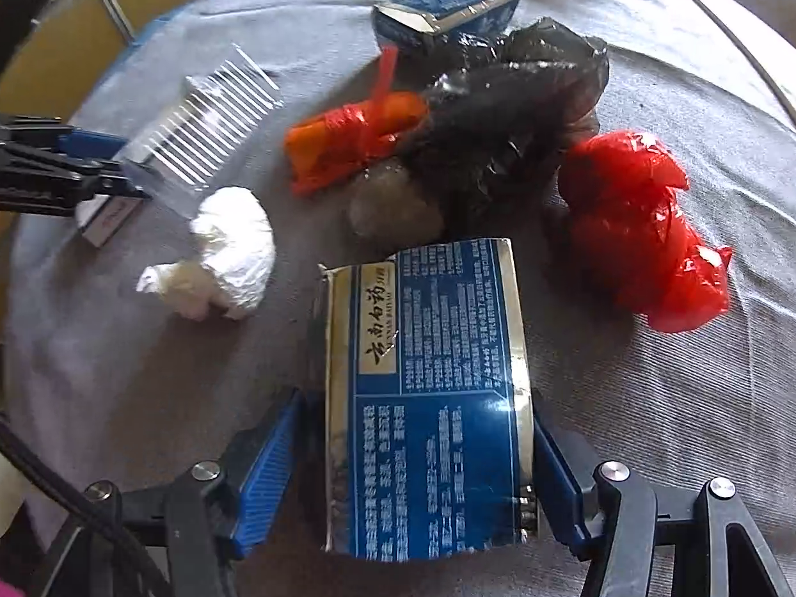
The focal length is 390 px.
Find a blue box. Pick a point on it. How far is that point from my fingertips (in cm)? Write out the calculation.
Where the fingertips would meet: pixel (407, 397), depth ≈ 12.9 cm
Blue box: pixel (429, 422), depth ≈ 9.3 cm
Ahead = object depth - fingertip depth = 9.3 - 12.9 = -3.6 cm
Right of the fingertips ≈ 0.5 cm
Down from the fingertips ≈ -0.4 cm
Distance = √(ahead² + right² + down²) = √((-3.6)² + 0.5² + (-0.4)²) = 3.7 cm
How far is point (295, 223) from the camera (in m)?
0.167
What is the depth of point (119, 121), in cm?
23.6
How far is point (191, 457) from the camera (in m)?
0.129
